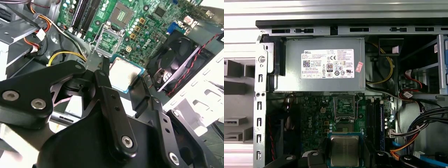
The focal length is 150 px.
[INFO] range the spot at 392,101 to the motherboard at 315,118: 7 in
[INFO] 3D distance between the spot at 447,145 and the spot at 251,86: 20 in
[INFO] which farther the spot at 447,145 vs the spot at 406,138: the spot at 447,145
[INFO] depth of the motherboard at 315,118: 13 in
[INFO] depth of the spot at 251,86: 15 in
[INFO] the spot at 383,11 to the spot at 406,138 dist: 12 in
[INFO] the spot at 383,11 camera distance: 15 in
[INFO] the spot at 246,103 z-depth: 14 in
